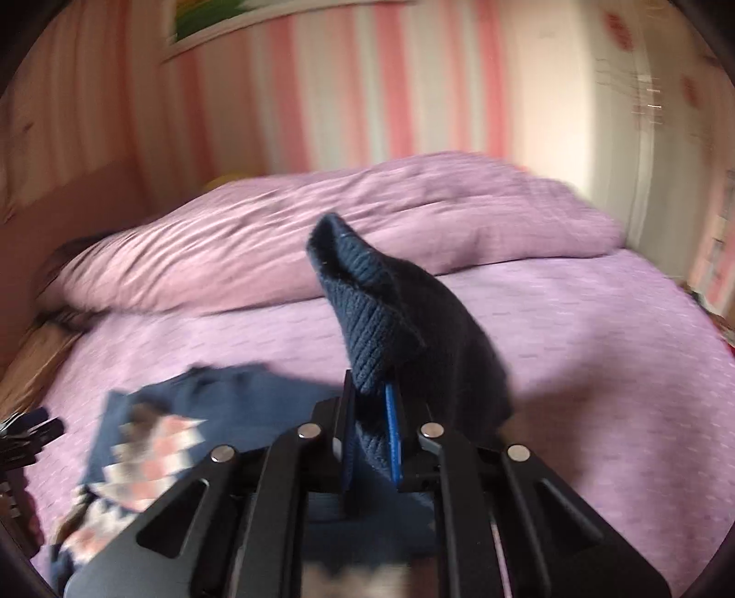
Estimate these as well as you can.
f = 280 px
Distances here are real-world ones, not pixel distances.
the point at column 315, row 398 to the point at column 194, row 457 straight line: 195 millimeters
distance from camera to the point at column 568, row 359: 364 millimeters
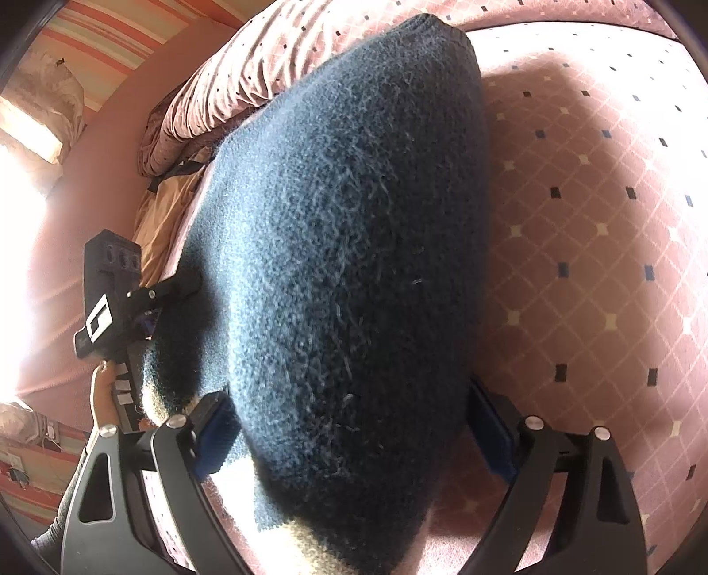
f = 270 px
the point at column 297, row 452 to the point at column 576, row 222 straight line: 156 millimeters
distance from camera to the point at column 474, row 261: 88 millimeters
